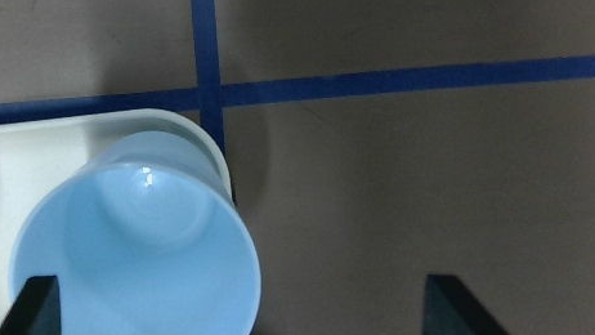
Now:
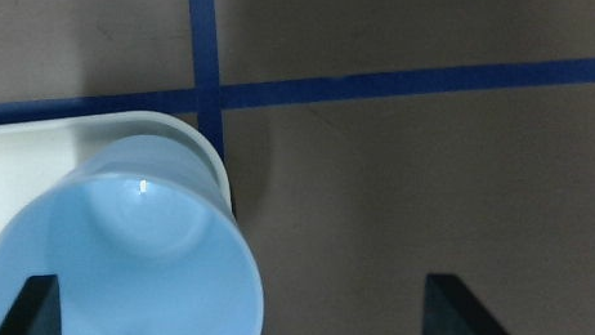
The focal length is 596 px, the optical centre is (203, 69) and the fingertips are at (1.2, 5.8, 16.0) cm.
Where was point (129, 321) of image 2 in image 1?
[140, 302]
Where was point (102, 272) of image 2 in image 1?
[114, 259]
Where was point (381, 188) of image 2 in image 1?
[372, 181]
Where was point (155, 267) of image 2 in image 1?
[162, 254]
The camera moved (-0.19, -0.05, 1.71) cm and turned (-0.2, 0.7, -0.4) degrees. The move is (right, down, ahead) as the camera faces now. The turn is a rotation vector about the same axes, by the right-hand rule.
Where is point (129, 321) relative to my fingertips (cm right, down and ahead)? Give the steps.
In image 1: (140, 302)
Lens distortion: small
Corrected for the turn = (140, 302) rotated by (0.2, -0.7, 0.4) degrees = (131, 299)
Disparity in y = 299 - 321 = -22 px
Pixels from centre = 299 - 69 = 230 px
Depth = (focal length * move down - pixels from centre * move ahead) / disparity = (596 * (-0.05) - 230 * 1.71) / (-22) = (-29.8 - 393.3) / (-22) = -423.1 / (-22) = 19.2 cm
Right of the camera = (x - centre x) * depth / focal length = (129 - 203) * 19.2 / 596 = -2.4 cm
Down from the camera = (y - centre y) * depth / focal length = (321 - 69) * 19.2 / 596 = 8.1 cm
From the fingertips = (right, down, depth) - fingertips = (-2.4, 8.1, 19.2) - (1.2, 5.8, 16.0) = (-3.6, 2.3, 3.2) cm
Is that point where the fingertips would close? no
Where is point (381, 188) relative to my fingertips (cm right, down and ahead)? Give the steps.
In image 1: (372, 181)
Lens distortion: small
Corrected for the turn = (372, 181) rotated by (0.2, -0.7, 0.4) degrees = (363, 180)
Disparity in x = 363 - 381 = -18 px
Pixels from centre = 363 - 203 = 160 px
Depth = (focal length * move right - pixels from centre * move ahead) / disparity = (596 * (-0.19) - 160 * 1.71) / (-18) = (-113.24 - 273.6) / (-18) = -386.84 / (-18) = 21.5 cm
Right of the camera = (x - centre x) * depth / focal length = (381 - 203) * 21.5 / 596 = 6.4 cm
Down from the camera = (y - centre y) * depth / focal length = (188 - 69) * 21.5 / 596 = 4.3 cm
From the fingertips = (right, down, depth) - fingertips = (6.4, 4.3, 21.5) - (1.2, 5.8, 16.0) = (5.2, -1.5, 5.5) cm
Is that point where the fingertips would close? no
